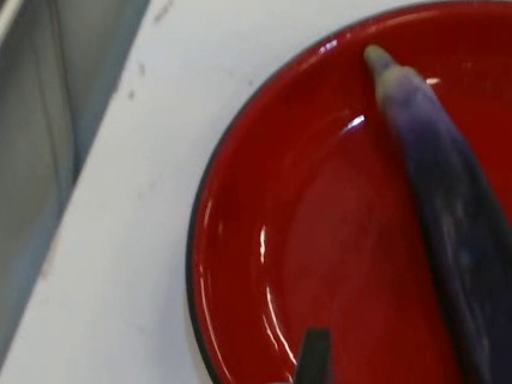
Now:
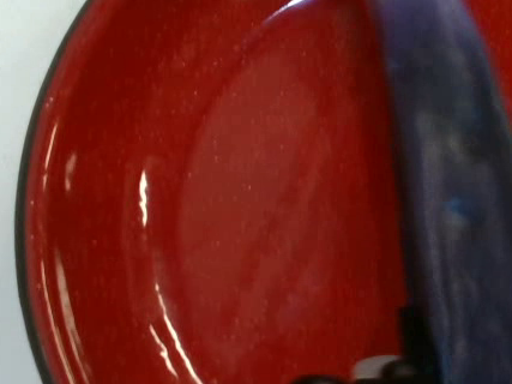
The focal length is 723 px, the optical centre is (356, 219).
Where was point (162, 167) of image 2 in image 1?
[273, 230]
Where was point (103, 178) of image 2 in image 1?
[237, 238]
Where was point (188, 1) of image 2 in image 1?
[290, 122]
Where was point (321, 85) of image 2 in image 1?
[377, 174]
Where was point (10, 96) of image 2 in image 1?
[170, 187]
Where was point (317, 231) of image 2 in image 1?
[376, 271]
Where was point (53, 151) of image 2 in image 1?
[209, 221]
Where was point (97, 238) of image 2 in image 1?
[234, 276]
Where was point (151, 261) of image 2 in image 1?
[267, 292]
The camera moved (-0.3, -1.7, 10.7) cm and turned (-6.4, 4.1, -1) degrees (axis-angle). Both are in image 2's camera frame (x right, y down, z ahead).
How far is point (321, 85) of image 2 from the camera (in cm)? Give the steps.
Same point in image 1: (377, 174)
Lens distortion: small
With the camera's turn undone = (377, 174) rotated by (6.4, -4.1, 1) degrees = (327, 92)
Disparity in y = 92 - 85 = 7 px, too small to triangulate
Estimated depth ≈ 23.7 cm
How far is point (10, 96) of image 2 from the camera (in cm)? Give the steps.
Same point in image 1: (170, 187)
Lens distortion: small
With the camera's turn undone = (170, 187) rotated by (6.4, -4.1, 1) degrees = (112, 100)
Disparity in x = 112 - 10 = 102 px
Pixels from centre = 112 - 356 = -244 px
Depth = (focal length * move right - pixels from centre * move ahead) / disparity = (723 * (-0.3) - (-244) * 10.7) / 102 = (-216.9 - (-2610.8)) / 102 = 2393.9 / 102 = 23.5 cm
